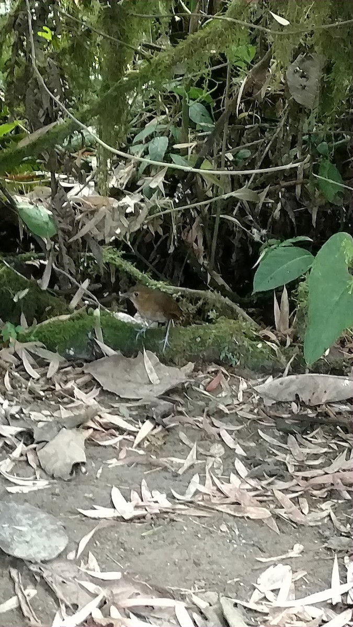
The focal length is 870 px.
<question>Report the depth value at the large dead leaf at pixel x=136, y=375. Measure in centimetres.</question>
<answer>199cm</answer>
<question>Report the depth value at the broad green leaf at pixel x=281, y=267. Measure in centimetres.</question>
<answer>189cm</answer>
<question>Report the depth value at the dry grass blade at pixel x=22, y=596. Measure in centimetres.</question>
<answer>146cm</answer>
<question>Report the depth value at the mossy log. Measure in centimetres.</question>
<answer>208cm</answer>
